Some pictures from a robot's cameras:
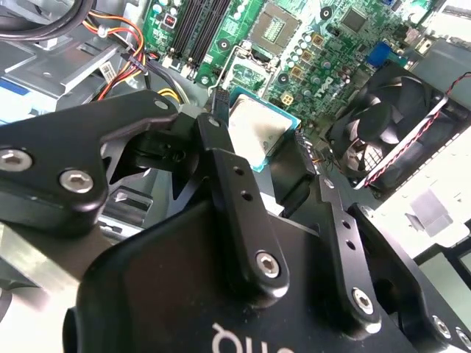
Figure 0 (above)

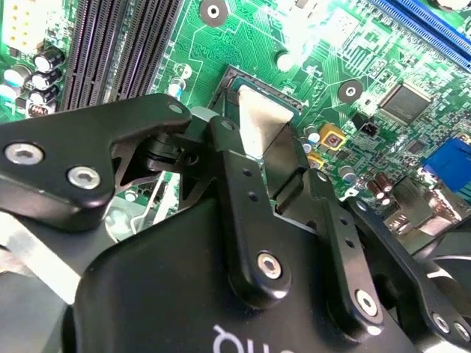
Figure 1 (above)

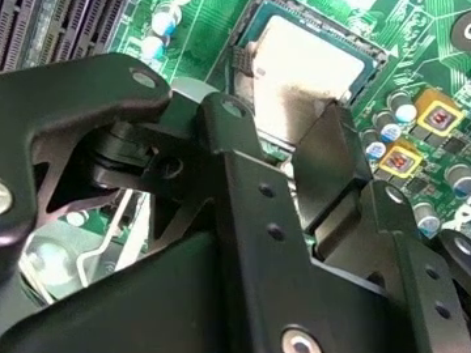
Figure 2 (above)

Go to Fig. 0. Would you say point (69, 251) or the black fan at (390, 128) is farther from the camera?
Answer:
The black fan at (390, 128).
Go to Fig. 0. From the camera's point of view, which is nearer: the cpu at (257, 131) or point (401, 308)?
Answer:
Point (401, 308).
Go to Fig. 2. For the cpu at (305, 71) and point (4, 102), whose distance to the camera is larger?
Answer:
The cpu at (305, 71).
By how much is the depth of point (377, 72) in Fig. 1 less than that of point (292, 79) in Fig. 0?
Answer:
18.7cm.
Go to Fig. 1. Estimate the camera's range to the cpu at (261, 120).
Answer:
15.0cm.
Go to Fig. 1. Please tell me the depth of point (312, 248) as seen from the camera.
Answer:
9.1cm.
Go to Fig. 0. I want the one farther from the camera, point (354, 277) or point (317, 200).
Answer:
Point (317, 200).
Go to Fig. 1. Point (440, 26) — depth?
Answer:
11.8cm.
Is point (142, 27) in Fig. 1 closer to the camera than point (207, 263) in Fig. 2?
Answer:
No.
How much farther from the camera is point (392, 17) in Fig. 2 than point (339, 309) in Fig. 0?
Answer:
7.2cm.
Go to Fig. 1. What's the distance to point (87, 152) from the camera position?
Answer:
7.4cm.
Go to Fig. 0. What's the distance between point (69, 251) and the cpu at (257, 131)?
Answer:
10.9cm.
